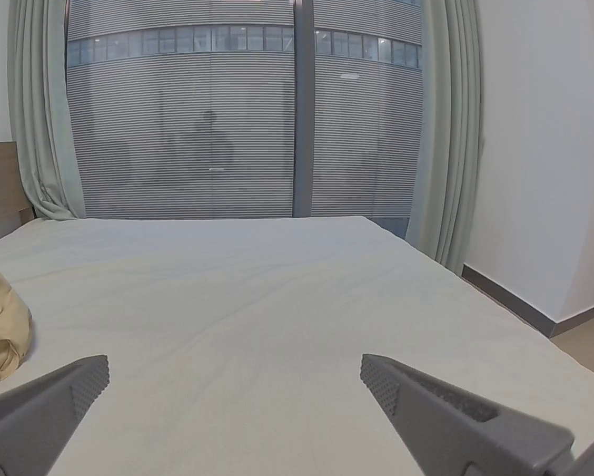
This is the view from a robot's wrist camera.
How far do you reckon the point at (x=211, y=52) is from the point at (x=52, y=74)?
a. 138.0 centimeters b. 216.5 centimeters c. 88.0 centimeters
c.
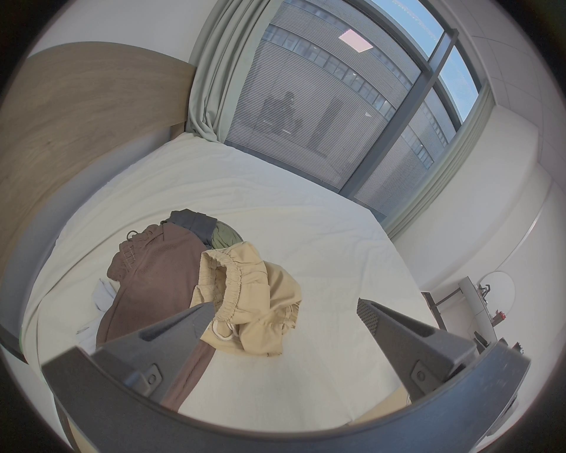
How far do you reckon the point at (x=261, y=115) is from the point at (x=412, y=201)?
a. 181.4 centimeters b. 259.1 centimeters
a.
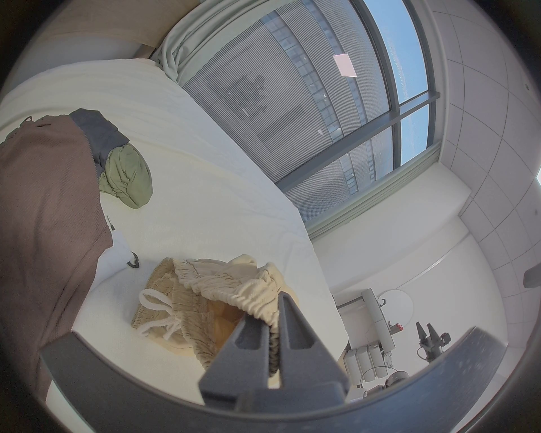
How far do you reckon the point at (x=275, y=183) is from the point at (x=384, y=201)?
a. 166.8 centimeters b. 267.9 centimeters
a.
